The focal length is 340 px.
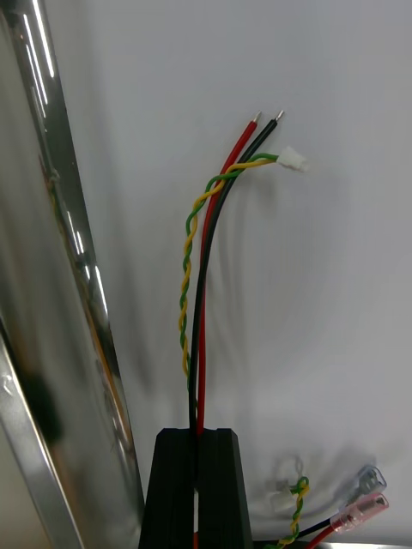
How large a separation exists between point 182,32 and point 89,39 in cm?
2.2

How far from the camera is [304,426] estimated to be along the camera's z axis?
4.63 inches

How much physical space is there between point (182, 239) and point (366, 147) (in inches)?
2.08

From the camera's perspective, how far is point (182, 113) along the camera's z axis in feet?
0.278

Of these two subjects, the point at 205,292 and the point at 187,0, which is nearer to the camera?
the point at 187,0

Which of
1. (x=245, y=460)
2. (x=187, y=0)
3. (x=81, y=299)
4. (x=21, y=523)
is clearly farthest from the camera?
(x=21, y=523)

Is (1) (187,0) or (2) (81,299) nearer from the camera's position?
(1) (187,0)

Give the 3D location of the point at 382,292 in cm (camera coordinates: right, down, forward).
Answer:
(5.3, 0.5, 9.8)

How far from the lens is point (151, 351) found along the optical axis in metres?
0.111

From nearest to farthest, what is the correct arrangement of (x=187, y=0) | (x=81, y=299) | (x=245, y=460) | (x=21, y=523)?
(x=187, y=0) → (x=81, y=299) → (x=245, y=460) → (x=21, y=523)

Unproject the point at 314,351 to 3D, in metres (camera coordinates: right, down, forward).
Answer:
(0.036, 0.024, 0.106)

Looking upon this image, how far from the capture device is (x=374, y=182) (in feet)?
0.285

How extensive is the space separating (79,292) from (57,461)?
47 millimetres

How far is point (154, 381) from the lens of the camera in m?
0.116

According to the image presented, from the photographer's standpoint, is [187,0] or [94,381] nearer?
[187,0]

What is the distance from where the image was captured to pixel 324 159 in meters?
0.086

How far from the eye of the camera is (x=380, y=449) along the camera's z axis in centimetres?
11.9

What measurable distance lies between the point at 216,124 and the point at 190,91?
1.0 cm

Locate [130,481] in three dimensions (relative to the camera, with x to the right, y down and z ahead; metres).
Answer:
(-0.026, 0.078, 0.126)

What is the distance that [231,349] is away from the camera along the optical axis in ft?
0.356

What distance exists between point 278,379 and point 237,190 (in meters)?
0.063

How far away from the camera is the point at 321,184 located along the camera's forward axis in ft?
0.289

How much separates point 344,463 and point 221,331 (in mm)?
71
